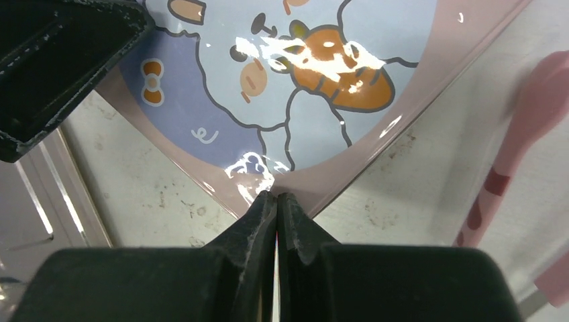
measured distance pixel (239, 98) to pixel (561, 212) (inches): 7.9
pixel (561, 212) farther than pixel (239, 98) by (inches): 1.0
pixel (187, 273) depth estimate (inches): 1.3
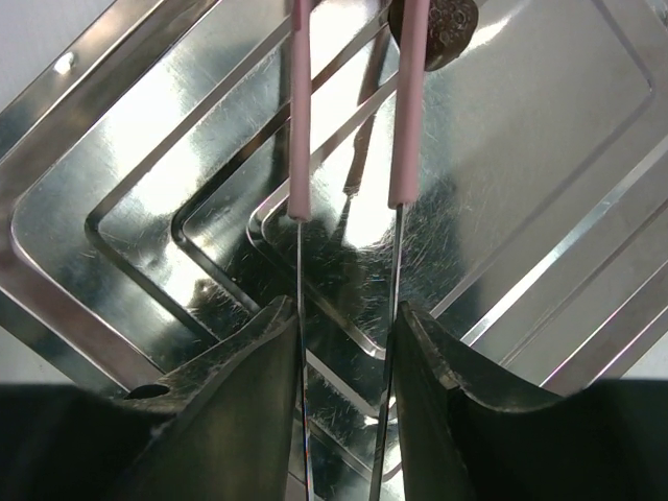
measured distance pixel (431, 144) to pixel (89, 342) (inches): 6.3
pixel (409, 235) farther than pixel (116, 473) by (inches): 6.1
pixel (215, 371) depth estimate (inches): 3.3
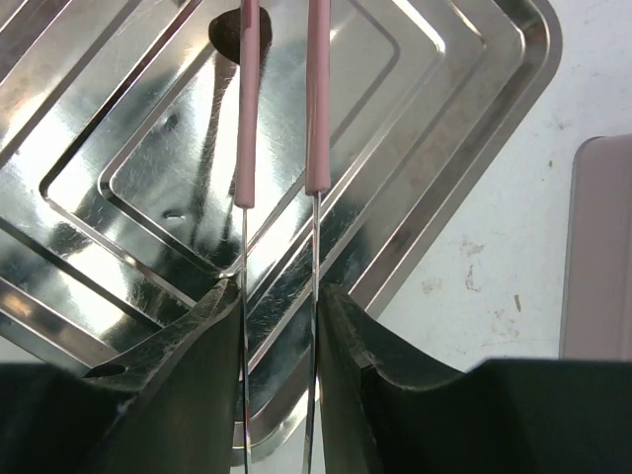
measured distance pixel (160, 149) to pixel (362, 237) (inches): 5.1
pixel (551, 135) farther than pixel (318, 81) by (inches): 6.8
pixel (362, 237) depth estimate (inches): 10.5
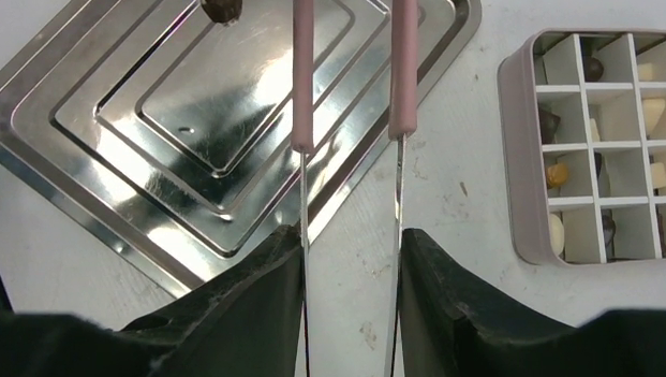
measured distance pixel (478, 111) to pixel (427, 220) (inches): 4.2
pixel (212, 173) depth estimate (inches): 14.5
